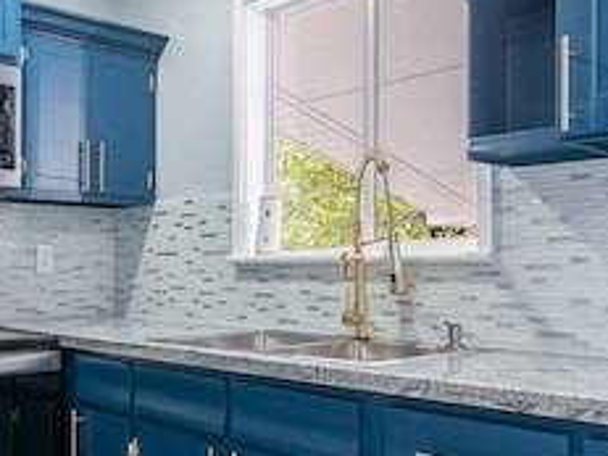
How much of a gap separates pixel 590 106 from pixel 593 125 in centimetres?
4

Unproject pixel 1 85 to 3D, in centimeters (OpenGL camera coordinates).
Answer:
(-106, 49, -281)

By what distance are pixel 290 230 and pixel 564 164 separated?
1.14 m

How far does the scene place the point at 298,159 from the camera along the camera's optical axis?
316 cm

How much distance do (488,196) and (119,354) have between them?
118cm

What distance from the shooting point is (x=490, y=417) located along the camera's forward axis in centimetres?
166

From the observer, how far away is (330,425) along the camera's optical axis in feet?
6.35

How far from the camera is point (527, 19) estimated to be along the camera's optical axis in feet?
7.48

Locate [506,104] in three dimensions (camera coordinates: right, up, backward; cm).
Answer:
(52, 32, -227)

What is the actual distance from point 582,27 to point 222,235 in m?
1.67

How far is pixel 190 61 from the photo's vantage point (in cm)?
338

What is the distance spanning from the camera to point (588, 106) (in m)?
1.85

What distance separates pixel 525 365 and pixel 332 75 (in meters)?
1.42

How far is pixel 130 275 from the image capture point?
3609mm

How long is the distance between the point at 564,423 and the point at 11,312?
2.40 metres

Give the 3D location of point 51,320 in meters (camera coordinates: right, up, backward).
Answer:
(-1.08, -0.39, -3.40)

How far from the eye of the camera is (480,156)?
2.18 metres

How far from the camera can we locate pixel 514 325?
234 cm
